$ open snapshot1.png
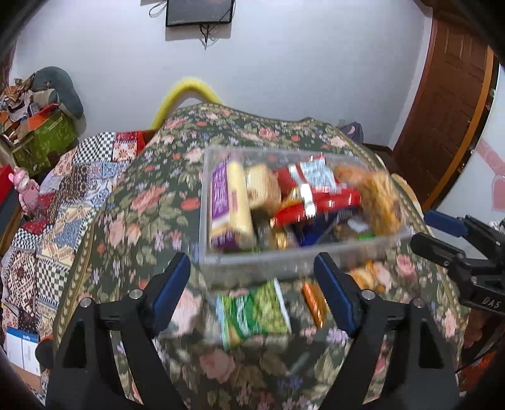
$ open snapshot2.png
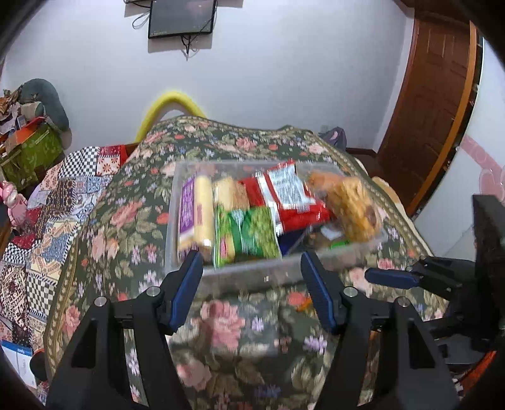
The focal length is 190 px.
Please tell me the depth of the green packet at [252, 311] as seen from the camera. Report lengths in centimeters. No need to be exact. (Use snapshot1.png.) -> 16 cm
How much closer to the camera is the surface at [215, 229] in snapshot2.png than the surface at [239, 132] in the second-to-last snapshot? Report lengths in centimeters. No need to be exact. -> 31 cm
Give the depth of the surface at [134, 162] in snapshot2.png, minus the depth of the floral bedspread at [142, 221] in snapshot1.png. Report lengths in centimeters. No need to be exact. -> 15 cm
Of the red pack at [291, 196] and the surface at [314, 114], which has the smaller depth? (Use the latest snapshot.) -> the red pack at [291, 196]
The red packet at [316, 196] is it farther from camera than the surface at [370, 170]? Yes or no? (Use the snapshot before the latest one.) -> no
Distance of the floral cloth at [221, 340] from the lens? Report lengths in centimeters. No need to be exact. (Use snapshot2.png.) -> 16 cm
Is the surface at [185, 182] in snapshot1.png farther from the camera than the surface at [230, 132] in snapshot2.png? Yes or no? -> no
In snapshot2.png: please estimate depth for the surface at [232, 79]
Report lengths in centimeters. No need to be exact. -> 111 cm
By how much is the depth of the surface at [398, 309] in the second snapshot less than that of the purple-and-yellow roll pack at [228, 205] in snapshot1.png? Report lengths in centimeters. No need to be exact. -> 12 cm
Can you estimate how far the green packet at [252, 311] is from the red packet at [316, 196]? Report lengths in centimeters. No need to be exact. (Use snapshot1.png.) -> 13 cm
